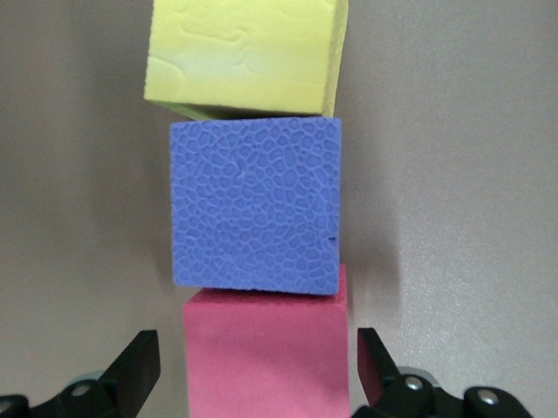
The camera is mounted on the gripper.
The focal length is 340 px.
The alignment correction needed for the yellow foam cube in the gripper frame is 0.7 centimetres left and 11.4 centimetres up.
